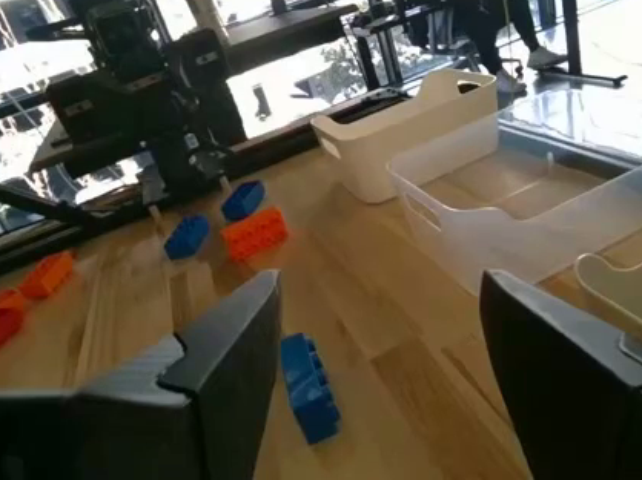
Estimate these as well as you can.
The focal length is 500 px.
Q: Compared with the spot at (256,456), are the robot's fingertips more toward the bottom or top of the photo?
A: top
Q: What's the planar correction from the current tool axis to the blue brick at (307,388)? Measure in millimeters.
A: left 29, down 146
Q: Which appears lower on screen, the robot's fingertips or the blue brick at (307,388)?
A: the blue brick at (307,388)
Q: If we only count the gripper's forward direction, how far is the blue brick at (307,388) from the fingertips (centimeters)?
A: 13.8
